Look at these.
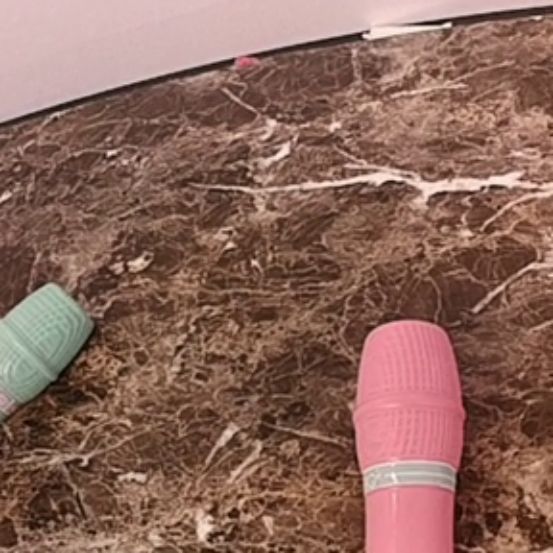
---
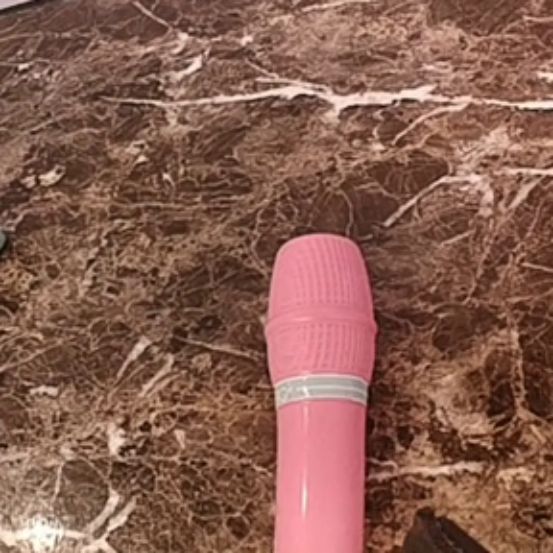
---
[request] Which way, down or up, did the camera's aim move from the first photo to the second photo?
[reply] down
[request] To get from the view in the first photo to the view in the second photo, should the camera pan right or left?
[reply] right
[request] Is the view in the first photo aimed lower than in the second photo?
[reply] no
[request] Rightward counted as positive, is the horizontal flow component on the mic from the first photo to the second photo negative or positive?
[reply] negative
